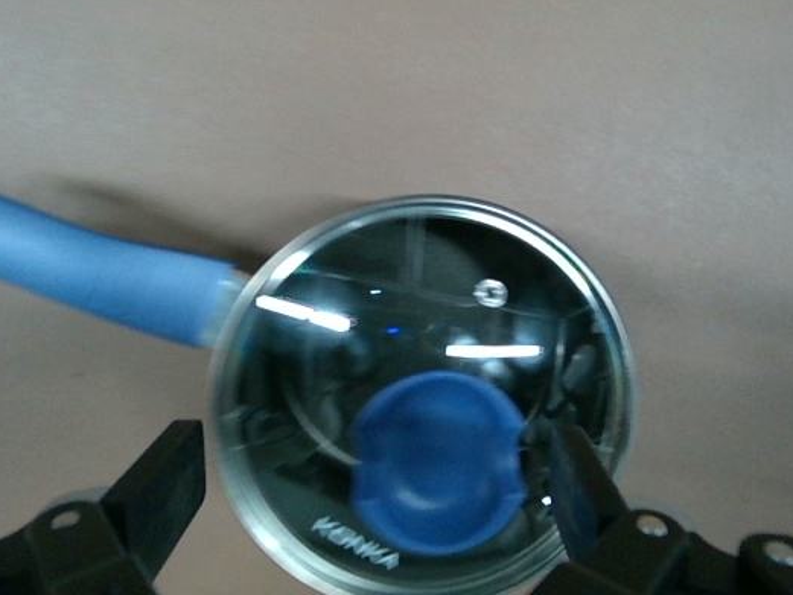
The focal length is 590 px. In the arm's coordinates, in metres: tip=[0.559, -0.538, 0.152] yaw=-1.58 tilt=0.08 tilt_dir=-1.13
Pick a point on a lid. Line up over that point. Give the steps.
Lid: at (422, 324)
Where the gripper would land: (377, 423)
Gap right in the image ≈ 0.019 m
Gap up in the image ≈ 0.021 m
Image right, in the arm's axes = (cos(yaw), sin(yaw)) = (cos(-1.58), sin(-1.58)) = (-0.009, -1.000)
Image up, in the arm's axes = (-sin(yaw), cos(yaw)) = (1.000, -0.009)
Move = gap right × image right + gap up × image up = 0.019 × (-0.009, -1.000) + 0.021 × (1.000, -0.009) = (0.021, -0.019) m
Target = tip + move = (0.559, -0.538) + (0.021, -0.019) = (0.580, -0.557) m
Length of the move = √(0.021² + (-0.019)²) = 0.028 m
Lined up already (within 0.02 m)? 0.028 ≥ 0.02, so no
